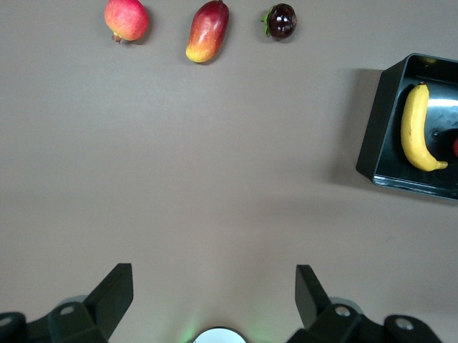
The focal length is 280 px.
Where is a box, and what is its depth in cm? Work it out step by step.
Location: (371, 136)
Edges: (405, 189), (429, 56)
Span in pixels = √((429 - 405)² + (189 - 56)²) = 135 px
Physical span ≈ 28.1 cm
Distance = focal length · physical span / span in pixels = 280 · 28.1 / 135 = 58.3 cm
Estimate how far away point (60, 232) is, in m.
0.67
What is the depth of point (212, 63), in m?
0.59
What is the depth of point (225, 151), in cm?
62.0
